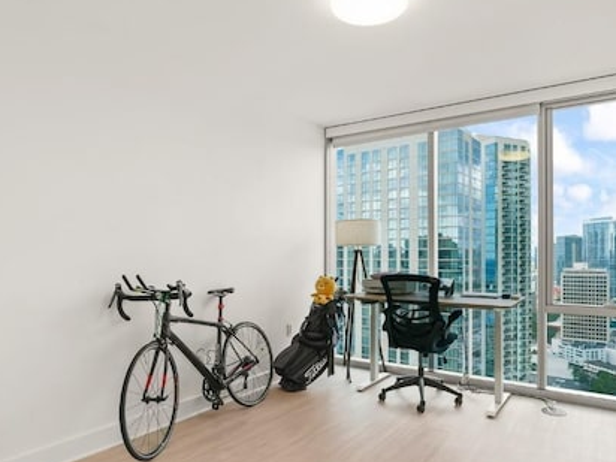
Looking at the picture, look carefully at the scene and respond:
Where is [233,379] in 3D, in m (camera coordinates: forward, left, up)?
(3.53, 0.57, -1.15)

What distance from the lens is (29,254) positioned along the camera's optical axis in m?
2.56

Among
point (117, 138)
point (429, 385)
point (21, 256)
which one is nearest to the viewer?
point (21, 256)

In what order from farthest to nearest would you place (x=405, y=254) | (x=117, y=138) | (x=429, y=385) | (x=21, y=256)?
(x=405, y=254), (x=429, y=385), (x=117, y=138), (x=21, y=256)

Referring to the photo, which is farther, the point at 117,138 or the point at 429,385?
the point at 429,385

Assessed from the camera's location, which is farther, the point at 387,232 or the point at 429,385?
the point at 387,232

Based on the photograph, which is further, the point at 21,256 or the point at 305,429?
the point at 305,429

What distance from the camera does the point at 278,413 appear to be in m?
3.46

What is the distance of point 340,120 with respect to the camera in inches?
190

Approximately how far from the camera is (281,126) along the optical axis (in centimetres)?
448

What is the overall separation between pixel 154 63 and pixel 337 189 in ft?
7.82

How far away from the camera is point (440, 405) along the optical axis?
3504 mm

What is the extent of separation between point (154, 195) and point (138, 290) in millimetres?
717

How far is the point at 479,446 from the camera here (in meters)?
2.78

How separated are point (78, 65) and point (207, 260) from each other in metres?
1.55

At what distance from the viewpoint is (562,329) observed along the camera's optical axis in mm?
3694

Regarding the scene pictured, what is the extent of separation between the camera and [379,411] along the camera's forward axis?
342 centimetres

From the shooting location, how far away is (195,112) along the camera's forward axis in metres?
3.57

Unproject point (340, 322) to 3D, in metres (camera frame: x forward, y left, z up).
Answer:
(4.32, -0.31, -0.87)

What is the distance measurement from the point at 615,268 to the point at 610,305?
0.98 ft

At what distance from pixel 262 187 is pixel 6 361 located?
2358 mm

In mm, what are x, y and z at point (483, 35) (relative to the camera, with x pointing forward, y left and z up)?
(2911, -1111, 1230)

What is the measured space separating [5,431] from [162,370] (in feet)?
3.09
